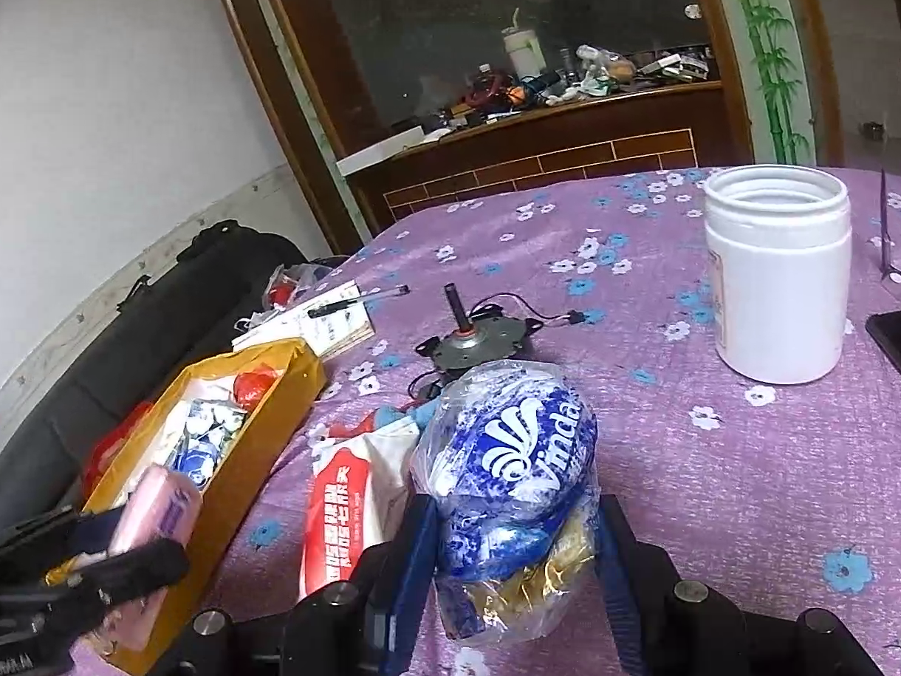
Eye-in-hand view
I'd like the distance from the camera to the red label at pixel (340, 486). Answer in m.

Maybe 0.206m.

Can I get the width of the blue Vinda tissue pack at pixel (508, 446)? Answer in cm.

About 4.3cm.

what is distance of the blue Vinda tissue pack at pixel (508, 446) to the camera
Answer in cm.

Around 11.3cm.

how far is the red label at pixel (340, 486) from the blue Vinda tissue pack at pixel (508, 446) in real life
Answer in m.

Just about 0.128m.

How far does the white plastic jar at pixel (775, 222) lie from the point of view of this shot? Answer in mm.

Depth: 172mm.

